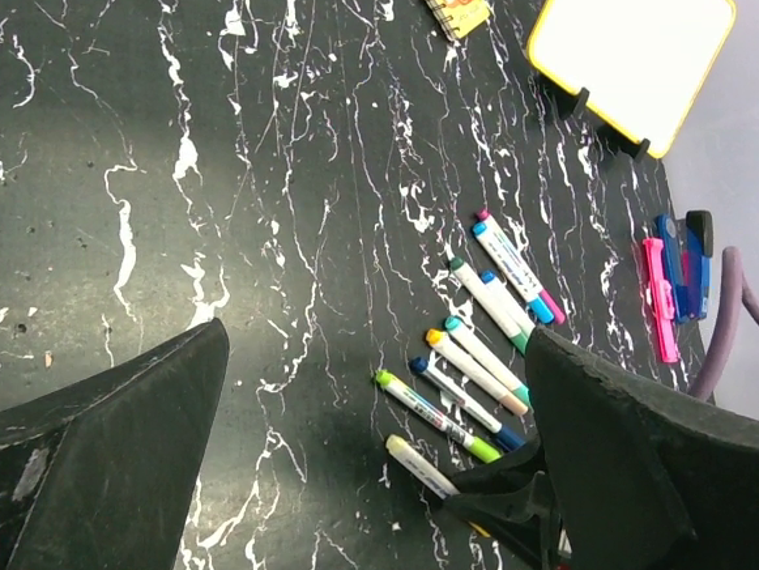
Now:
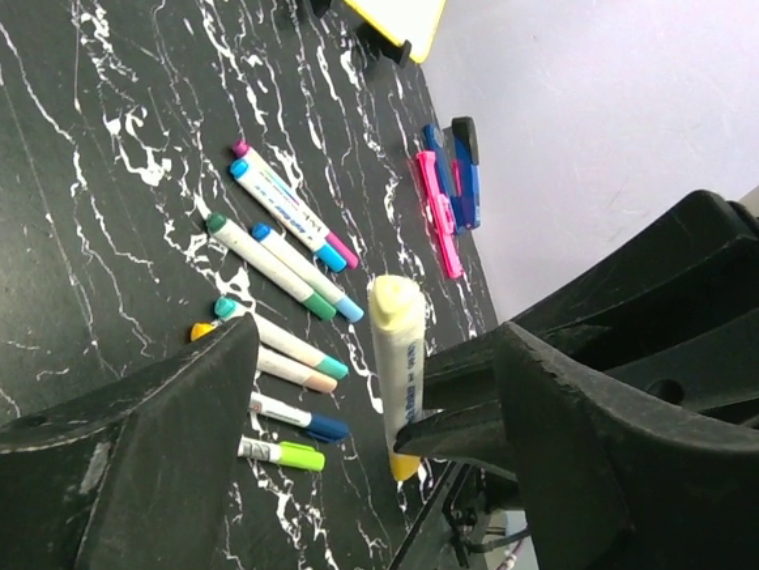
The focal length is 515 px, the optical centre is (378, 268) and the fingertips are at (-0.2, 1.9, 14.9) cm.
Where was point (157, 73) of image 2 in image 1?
[435, 159]
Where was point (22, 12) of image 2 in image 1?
[369, 122]
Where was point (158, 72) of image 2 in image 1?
[436, 159]
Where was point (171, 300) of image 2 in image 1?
[418, 309]
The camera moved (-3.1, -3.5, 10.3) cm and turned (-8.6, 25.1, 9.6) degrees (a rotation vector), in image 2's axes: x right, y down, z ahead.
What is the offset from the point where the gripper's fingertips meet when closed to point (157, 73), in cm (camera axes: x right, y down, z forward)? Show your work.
Same point in image 1: (435, 159)
Lens distortion: small, but the point shifts too little to triangulate reliably
Depth ≈ 30.0 cm
Right of the camera ≈ -13.1 cm
Down from the camera ≈ -11.5 cm
Offset = (right, down, depth) - fingertips = (-13.1, -11.5, 30.0) - (-0.2, 1.9, 14.9) = (-12.9, -13.4, 15.1) cm
Between the fingers? no
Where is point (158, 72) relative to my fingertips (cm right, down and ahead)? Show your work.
Same point in image 1: (436, 159)
Lens distortion: small, but the point shifts too little to triangulate reliably
Depth ≈ 30.1 cm
Right of the camera ≈ -13.0 cm
Down from the camera ≈ -11.6 cm
Offset = (right, down, depth) - fingertips = (-13.0, -11.6, 30.1) - (-0.2, 1.9, 14.9) = (-12.8, -13.5, 15.2) cm
Between the fingers? no
